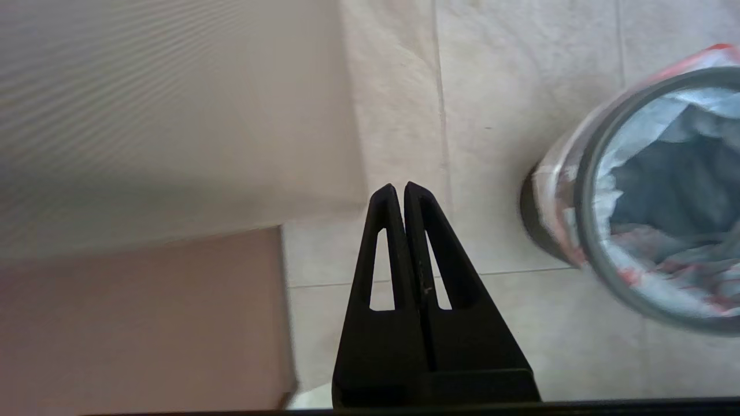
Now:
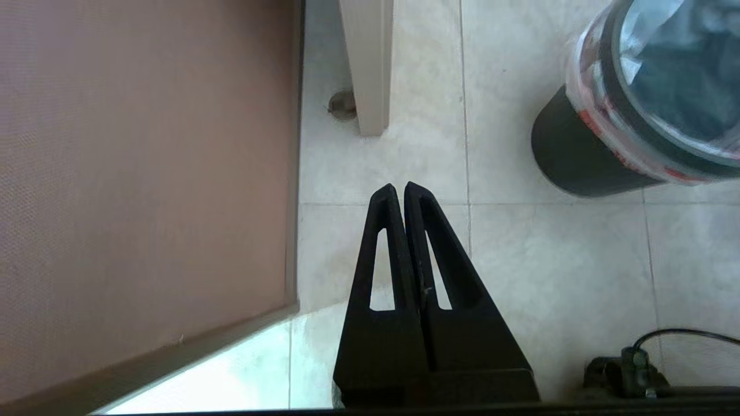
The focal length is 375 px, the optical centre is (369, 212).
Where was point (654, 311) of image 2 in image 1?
[644, 372]
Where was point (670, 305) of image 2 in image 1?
[660, 365]
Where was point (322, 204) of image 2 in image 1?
[311, 286]
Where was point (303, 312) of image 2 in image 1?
[303, 389]
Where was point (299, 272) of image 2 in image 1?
[296, 353]
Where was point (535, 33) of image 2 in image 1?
[520, 81]
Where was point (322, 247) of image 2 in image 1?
[315, 328]
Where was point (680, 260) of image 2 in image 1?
hidden
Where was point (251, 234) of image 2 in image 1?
[238, 372]
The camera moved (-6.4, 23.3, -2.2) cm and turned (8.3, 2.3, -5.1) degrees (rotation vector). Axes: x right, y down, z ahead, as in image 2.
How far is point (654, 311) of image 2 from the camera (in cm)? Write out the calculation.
Same point in image 1: (644, 372)
Lens distortion: small
With the camera's turn undone = (644, 372) rotated by (-8.3, -2.3, 5.1) degrees = (624, 460)
Disparity in y = 460 − 311 = 149 px
Pixels from centre = 460 − 212 = 248 px
Depth = (focal length × move down − pixels from centre × move ahead) ÷ disparity = (375 × 23.3 − 248 × (-2.2)) ÷ 149 = (8737.5 − (-545.6)) ÷ 149 = 9283.1 ÷ 149 = 62.3 cm
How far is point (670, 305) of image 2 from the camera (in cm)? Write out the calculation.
Same point in image 1: (660, 365)
Lens distortion: small
With the camera's turn undone = (660, 365) rotated by (-8.3, -2.3, 5.1) degrees = (640, 454)
Disparity in y = 454 − 305 = 149 px
Pixels from centre = 454 − 212 = 242 px
Depth = (focal length × move down − pixels from centre × move ahead) ÷ disparity = (375 × 23.3 − 242 × (-2.2)) ÷ 149 = (8737.5 − (-532.4)) ÷ 149 = 9269.9 ÷ 149 = 62.2 cm
